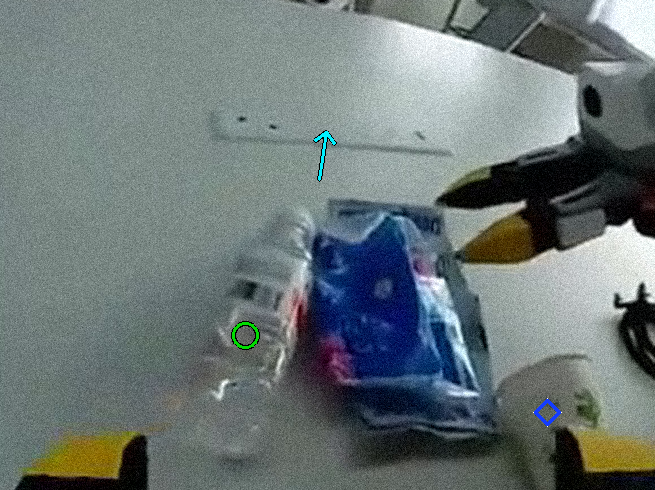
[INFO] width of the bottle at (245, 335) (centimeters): 4.3
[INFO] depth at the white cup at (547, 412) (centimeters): 25.5
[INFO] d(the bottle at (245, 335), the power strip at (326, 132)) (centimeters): 34.2
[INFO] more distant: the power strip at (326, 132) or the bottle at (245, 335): power strip
